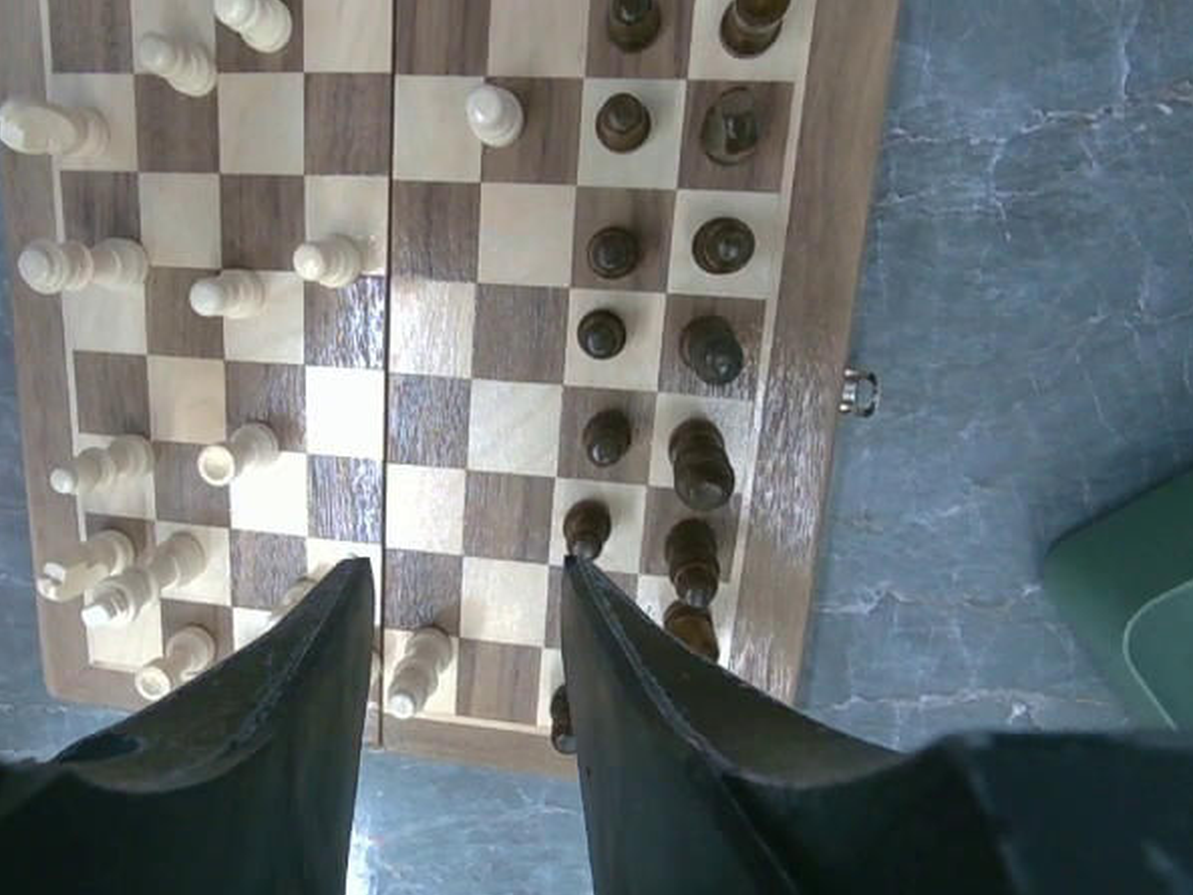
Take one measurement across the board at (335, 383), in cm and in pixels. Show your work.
Real size ≈ 28.4 cm
Edges: (21, 383), (839, 383)
Size in the image = 839 − 21 = 818 px
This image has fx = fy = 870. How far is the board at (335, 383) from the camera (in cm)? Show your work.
Distance = focal length × real size / size in the image = 870 × 28.4 / 818 = 30.2 cm
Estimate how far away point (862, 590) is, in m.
0.302
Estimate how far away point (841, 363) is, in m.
0.262
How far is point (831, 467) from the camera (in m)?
0.294
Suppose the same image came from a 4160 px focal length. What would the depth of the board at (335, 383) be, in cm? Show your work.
Distance = focal length × real size / size in the image = 4160 × 28.4 / 818 = 144.4 cm
